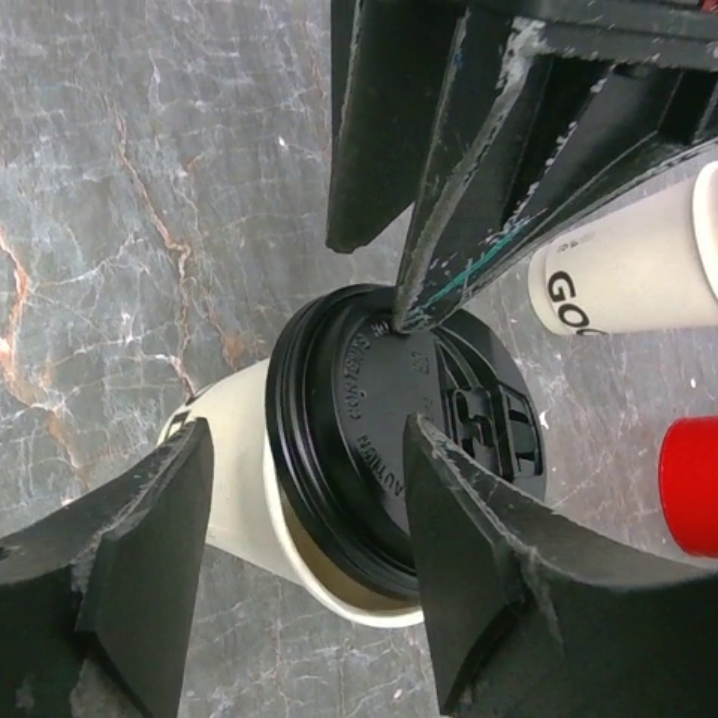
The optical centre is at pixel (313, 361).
Please provide the camera-relative position of the black plastic lid as an (x, y, z) triple in mm, using the convention x right, y down, z forward. (11, 3, 162)
Tell me the x, y, z offset in mm from the gripper's fingertips to the cup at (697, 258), along camera axes x right, y down, z forward. (189, -67, 164)
